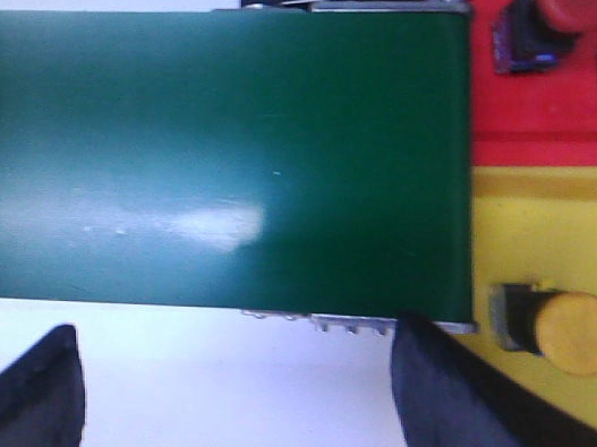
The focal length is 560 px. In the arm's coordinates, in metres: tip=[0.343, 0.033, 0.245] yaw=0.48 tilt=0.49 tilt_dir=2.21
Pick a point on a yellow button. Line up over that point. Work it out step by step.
Yellow button: at (566, 324)
Spot straight below the gripper: (272, 314)
Error right in the image ≈ 0.134 m
Error up in the image ≈ -0.005 m
Image right, in the arm's axes = (cos(yaw), sin(yaw)) = (cos(0.48), sin(0.48)) = (0.887, 0.462)
Image up, in the arm's axes = (-sin(yaw), cos(yaw)) = (-0.462, 0.887)
Move = error right · image right + error up · image up = 0.134 · (0.887, 0.462) + (-0.005) · (-0.462, 0.887) = (0.121, 0.057) m
New position = tip + move = (0.343, 0.033) + (0.121, 0.057) = (0.464, 0.090) m
Distance to move = √(0.121² + 0.057²) = 0.134 m
Lined up before the move (within 0.02 m)? 0.134 ≥ 0.02, so no
